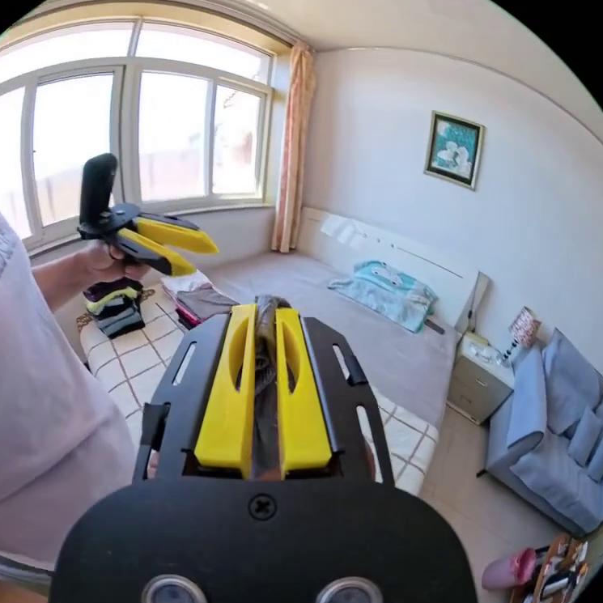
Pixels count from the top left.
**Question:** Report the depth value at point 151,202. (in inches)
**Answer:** 53.9

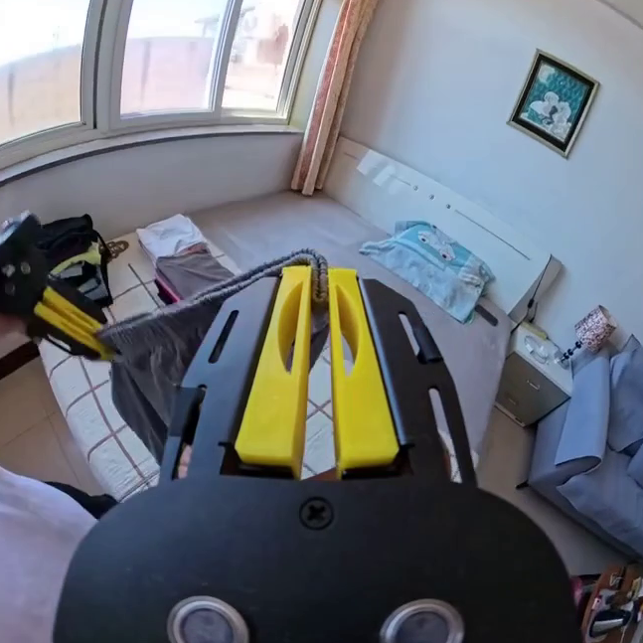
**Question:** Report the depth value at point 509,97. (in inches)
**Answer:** 44.4

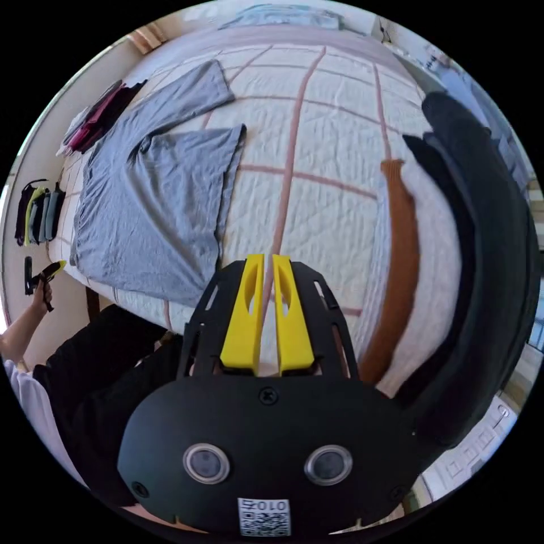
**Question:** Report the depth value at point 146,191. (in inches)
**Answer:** 8.7

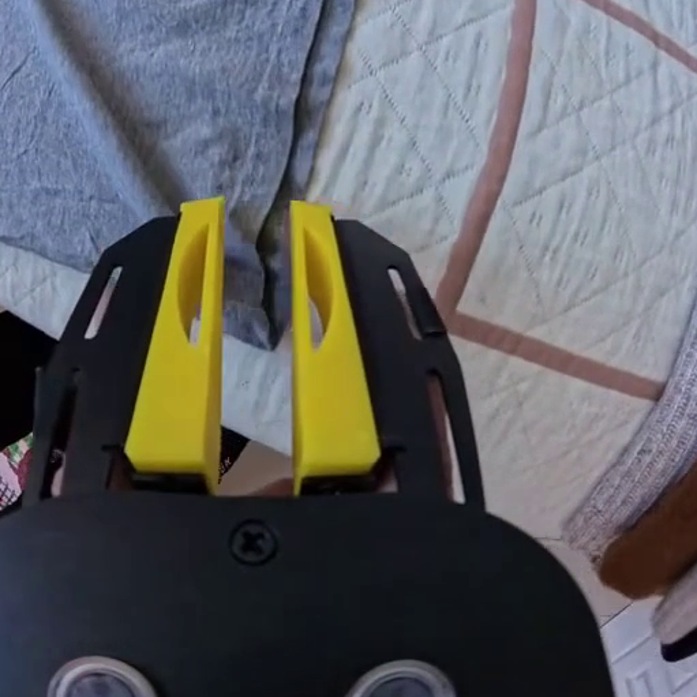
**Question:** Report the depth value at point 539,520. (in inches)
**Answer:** 9.2

